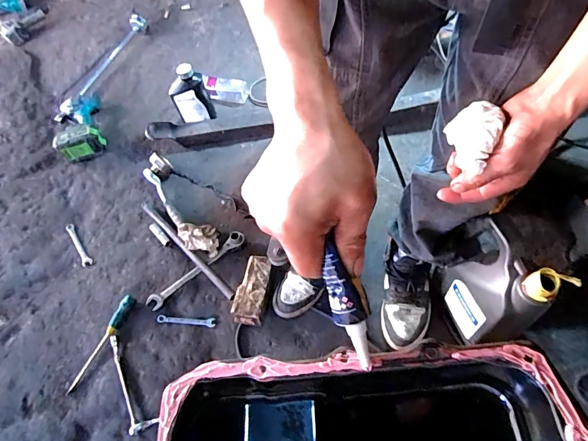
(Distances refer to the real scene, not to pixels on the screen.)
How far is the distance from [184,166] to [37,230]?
17.79 inches

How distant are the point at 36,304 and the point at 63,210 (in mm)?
298

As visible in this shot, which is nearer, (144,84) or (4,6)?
(144,84)

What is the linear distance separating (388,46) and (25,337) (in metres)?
1.036

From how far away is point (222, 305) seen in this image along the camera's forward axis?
0.995 m

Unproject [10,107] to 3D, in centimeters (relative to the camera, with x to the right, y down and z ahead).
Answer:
(-104.8, -41.6, 147.3)

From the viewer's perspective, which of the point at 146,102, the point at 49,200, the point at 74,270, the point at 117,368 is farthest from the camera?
the point at 146,102

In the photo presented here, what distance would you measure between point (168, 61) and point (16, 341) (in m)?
1.159

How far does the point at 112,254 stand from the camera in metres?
1.093

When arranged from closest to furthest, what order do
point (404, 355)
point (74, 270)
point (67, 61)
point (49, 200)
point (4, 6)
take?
point (404, 355) → point (74, 270) → point (49, 200) → point (67, 61) → point (4, 6)

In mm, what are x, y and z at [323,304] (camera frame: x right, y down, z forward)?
(72, 208, 988)

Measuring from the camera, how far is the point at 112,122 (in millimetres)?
1434

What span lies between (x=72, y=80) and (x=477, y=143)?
65.18 inches

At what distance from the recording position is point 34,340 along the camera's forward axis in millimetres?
971

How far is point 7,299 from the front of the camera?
3.380ft

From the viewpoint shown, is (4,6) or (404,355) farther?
(4,6)

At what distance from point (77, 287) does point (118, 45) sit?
1133mm

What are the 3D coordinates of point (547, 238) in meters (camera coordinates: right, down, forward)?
(0.632, 0.045, 0.991)

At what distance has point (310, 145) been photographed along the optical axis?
0.820 feet

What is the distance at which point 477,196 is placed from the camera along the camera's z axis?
46.0 cm

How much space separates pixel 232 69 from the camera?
1.521 metres

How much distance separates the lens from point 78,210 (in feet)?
3.910

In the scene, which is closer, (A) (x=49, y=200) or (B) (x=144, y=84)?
(A) (x=49, y=200)
